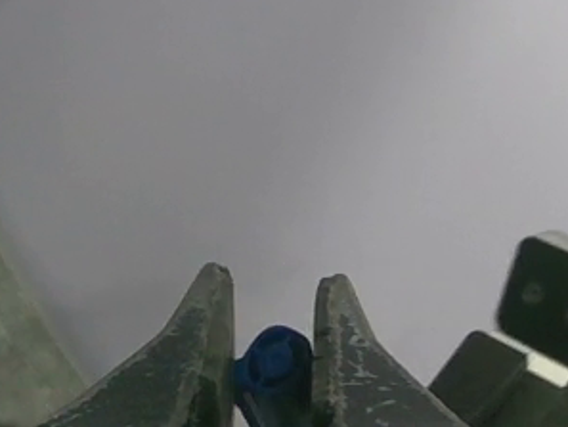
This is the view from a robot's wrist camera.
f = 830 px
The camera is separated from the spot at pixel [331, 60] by 77 cm.
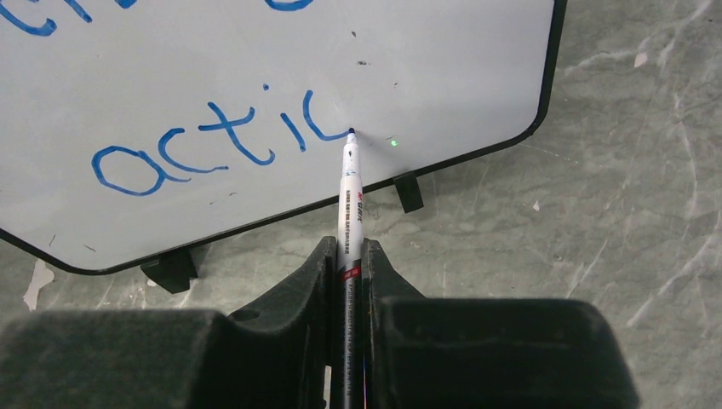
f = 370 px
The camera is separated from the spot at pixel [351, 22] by 15 cm.
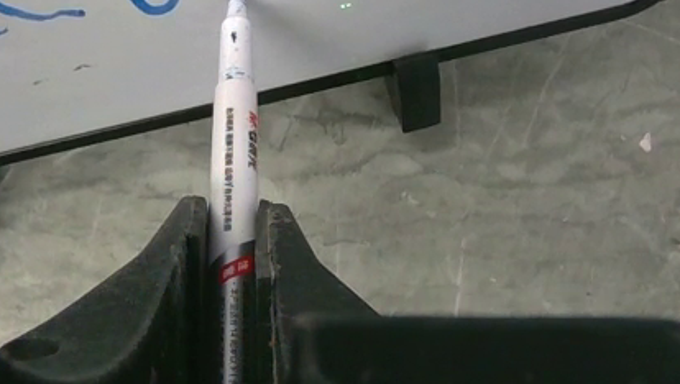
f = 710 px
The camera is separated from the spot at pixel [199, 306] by 12 cm.
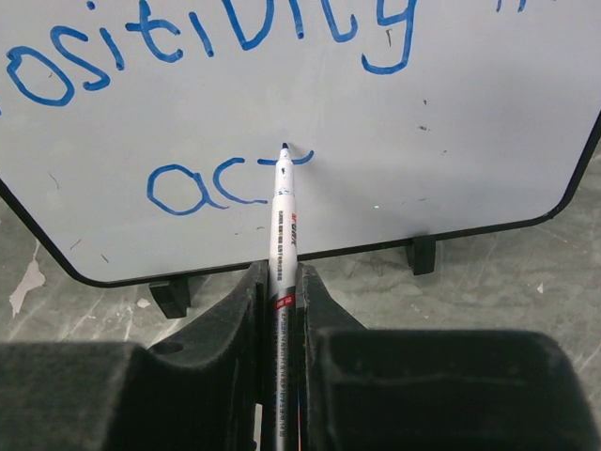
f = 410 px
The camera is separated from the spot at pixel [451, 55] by 16 cm.
